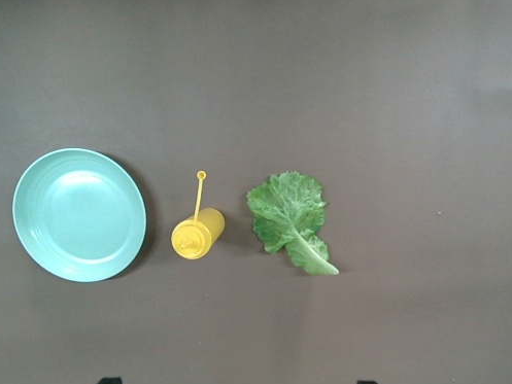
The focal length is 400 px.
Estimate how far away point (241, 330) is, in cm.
64.6
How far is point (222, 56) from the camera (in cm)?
56.6
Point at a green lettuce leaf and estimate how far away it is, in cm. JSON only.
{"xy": [285, 204], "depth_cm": 58.9}
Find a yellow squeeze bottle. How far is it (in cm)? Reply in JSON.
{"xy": [197, 233], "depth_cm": 46.2}
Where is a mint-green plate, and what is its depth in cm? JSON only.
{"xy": [77, 204], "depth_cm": 60.3}
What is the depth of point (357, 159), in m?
0.593
